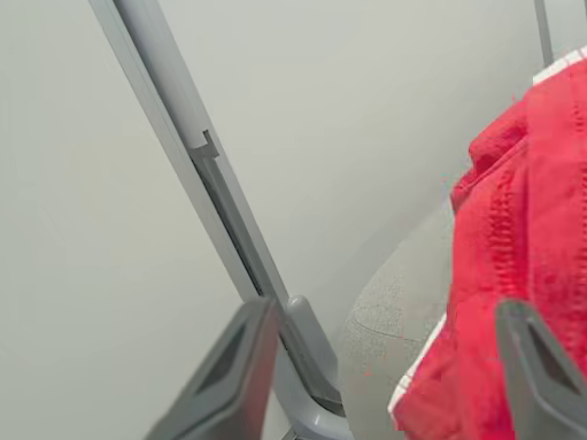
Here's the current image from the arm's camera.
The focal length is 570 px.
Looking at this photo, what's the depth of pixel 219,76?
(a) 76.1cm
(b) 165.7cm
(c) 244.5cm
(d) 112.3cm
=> a
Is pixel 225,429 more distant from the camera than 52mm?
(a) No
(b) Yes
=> b
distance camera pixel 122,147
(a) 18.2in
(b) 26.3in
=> b
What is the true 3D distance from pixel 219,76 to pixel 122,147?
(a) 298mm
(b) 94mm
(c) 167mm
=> c
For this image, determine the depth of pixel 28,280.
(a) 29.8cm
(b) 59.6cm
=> b
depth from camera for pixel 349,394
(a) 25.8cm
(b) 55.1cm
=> b
